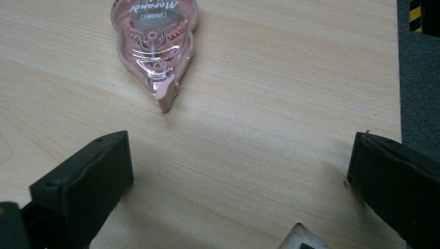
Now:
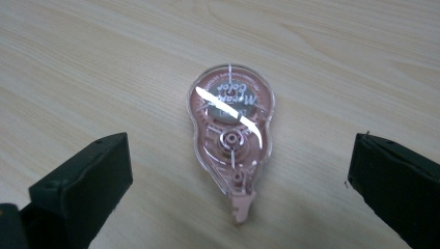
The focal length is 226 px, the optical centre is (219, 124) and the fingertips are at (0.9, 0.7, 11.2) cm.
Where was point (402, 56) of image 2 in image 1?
out of view
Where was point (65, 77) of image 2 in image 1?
out of view
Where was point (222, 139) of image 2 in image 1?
[143, 37]
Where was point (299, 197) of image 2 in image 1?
[224, 86]
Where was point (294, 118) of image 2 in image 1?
[220, 27]
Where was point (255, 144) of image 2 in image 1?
[178, 43]
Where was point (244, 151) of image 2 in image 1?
[166, 49]
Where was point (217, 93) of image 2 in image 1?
[139, 3]
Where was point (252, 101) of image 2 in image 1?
[173, 5]
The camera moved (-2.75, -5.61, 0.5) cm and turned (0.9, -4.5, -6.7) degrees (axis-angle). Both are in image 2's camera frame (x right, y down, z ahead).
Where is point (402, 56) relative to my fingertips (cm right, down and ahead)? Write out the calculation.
Match in image 1: out of view, so can't triangulate
Estimated depth: about 16.6 cm
Right of the camera = (x - centre x) * depth / focal length = (402 - 219) * 16.6 / 226 = 13.4 cm
Down from the camera = (y - centre y) * depth / focal length = (56 - 124) * 16.6 / 226 = -5.0 cm
Offset = (right, down, depth) - fingertips = (13.4, -5.0, 16.6) - (0.9, 0.7, 11.2) = (12.5, -5.7, 5.4) cm
Between the fingers? no
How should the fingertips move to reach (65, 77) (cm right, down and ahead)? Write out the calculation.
Match in image 1: out of view, so can't triangulate
Estimated depth: about 16.2 cm
Right of the camera = (x - centre x) * depth / focal length = (65 - 219) * 16.2 / 226 = -11.0 cm
Down from the camera = (y - centre y) * depth / focal length = (77 - 124) * 16.2 / 226 = -3.4 cm
Offset = (right, down, depth) - fingertips = (-11.0, -3.4, 16.2) - (0.9, 0.7, 11.2) = (-11.9, -4.1, 5.0) cm
Between the fingers? no
